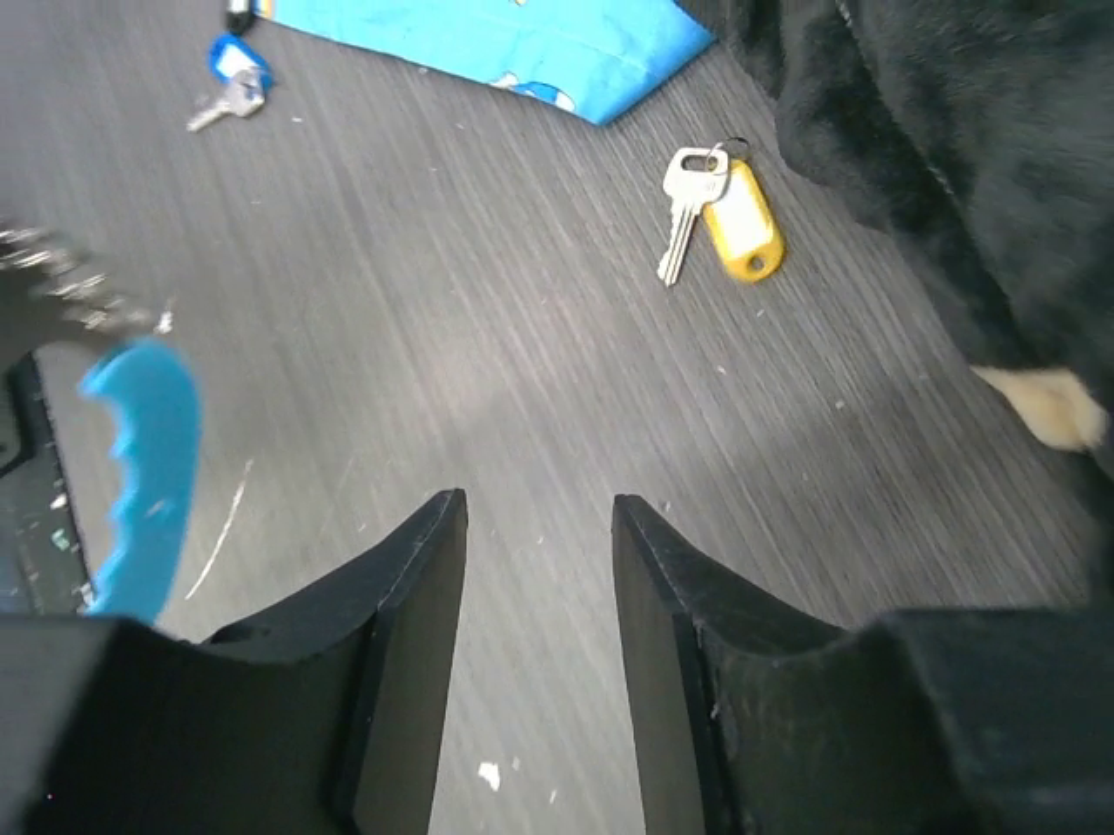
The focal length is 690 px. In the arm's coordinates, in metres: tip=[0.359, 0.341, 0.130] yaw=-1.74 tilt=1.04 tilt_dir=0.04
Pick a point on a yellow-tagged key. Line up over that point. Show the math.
Yellow-tagged key: pixel (726, 221)
Where the gripper would land: (644, 509)
Error right in the image ≈ 0.035 m
Error up in the image ≈ 0.106 m
Image right, in the arm's axes = (cos(yaw), sin(yaw)) = (cos(-1.74), sin(-1.74)) = (-0.168, -0.986)
Image up, in the arm's axes = (-sin(yaw), cos(yaw)) = (0.986, -0.168)
Move = error right × image right + error up × image up = 0.035 × (-0.168, -0.986) + 0.106 × (0.986, -0.168) = (0.099, -0.052) m
New position = tip + move = (0.359, 0.341) + (0.099, -0.052) = (0.458, 0.289) m
Length of the move = √(0.099² + (-0.052)²) = 0.112 m
Already lined up (within 0.02 m)? 0.112 ≥ 0.02, so no
